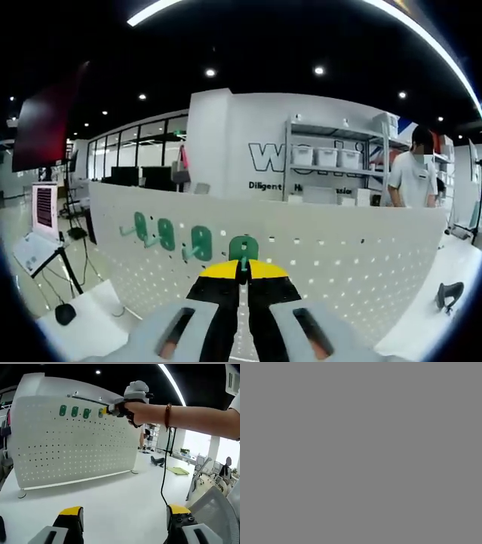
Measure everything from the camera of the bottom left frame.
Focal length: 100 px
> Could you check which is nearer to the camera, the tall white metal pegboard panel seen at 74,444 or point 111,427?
the tall white metal pegboard panel seen at 74,444
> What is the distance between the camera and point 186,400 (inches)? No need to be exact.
103 in
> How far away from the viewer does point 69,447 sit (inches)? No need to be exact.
14 in
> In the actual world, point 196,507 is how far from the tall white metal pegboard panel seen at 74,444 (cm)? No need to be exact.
55 cm
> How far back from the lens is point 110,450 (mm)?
500 mm
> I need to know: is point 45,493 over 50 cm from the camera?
no
